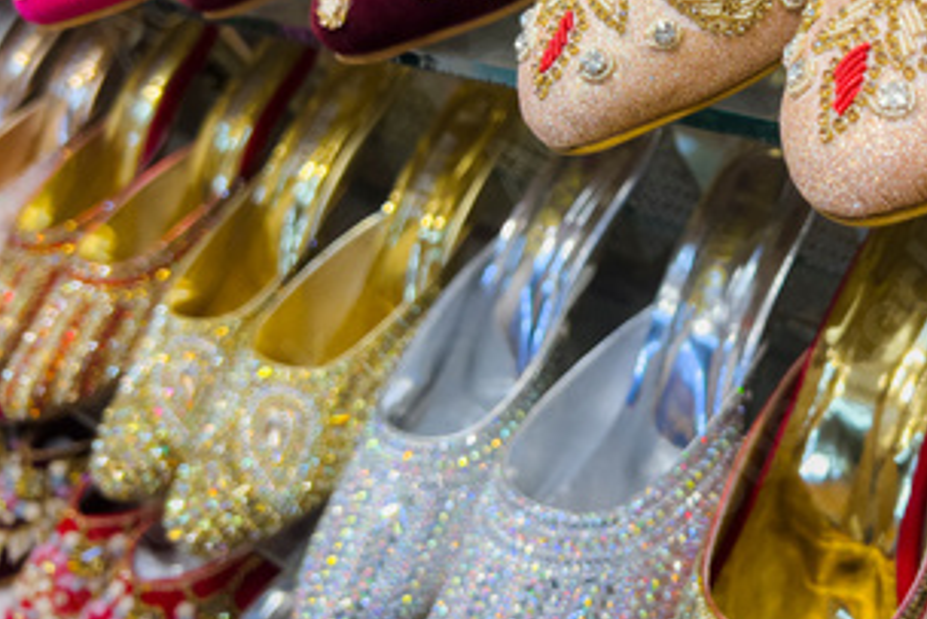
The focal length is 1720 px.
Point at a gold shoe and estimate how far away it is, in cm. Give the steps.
Position in the image: (330, 343)
Edge pixels: (196, 550), (501, 93)
Size in pixels = sqrt((501 - 196)^2 + (550 - 93)^2) = 549 px
Actual size: about 16.9 cm
Depth = focal length * actual size / size in pixels = 1720 * 16.9 / 549 = 52.9 cm
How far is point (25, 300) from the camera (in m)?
0.611
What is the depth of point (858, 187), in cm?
34.2
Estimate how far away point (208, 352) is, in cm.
55.0
